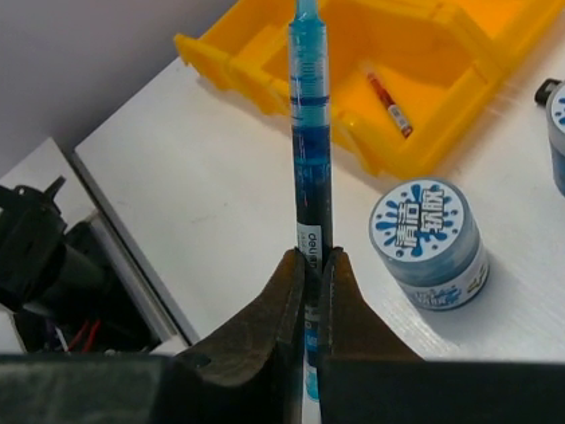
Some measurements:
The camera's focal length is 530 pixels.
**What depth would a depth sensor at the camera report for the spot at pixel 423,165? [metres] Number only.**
0.384

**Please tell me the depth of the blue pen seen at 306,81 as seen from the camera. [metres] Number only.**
0.123

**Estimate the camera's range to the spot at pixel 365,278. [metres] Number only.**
0.392

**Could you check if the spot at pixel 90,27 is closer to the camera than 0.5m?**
No

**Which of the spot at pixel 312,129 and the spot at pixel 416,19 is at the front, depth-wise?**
spot at pixel 312,129

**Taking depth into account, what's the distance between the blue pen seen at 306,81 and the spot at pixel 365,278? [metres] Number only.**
0.286

